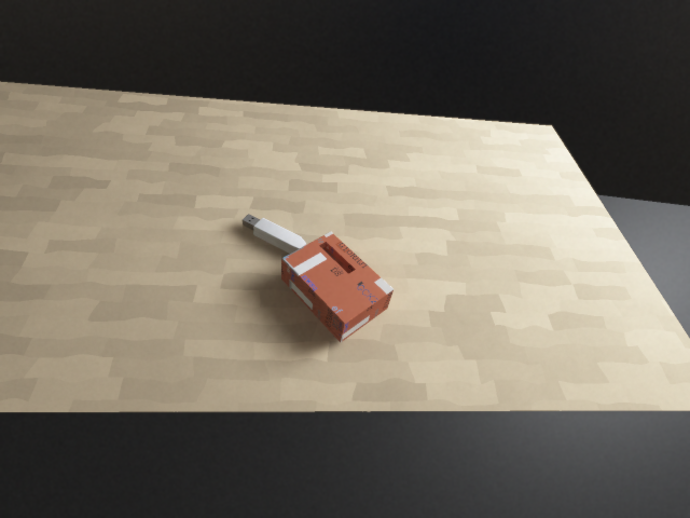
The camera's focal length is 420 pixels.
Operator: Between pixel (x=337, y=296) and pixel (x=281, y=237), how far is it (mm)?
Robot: 72
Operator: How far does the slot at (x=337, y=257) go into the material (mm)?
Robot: 6
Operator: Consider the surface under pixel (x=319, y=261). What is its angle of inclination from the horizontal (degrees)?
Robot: 0
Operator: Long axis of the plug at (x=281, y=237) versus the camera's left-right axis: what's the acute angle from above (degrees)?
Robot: 29
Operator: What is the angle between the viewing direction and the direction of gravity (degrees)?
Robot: 41
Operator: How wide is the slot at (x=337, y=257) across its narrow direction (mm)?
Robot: 6
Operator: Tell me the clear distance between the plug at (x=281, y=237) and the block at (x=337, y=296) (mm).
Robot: 8
